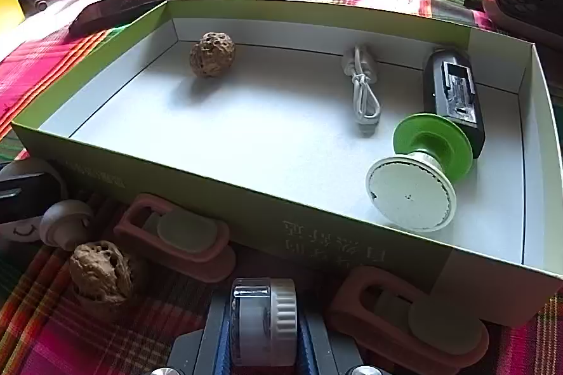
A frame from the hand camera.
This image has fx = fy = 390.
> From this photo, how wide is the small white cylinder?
Approx. 0.7 inches.
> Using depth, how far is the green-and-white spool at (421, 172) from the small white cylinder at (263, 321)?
Approx. 2.7 inches.
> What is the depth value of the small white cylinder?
Approx. 4.1 inches.
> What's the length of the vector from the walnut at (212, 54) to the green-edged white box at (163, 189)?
Approx. 4.2 inches.
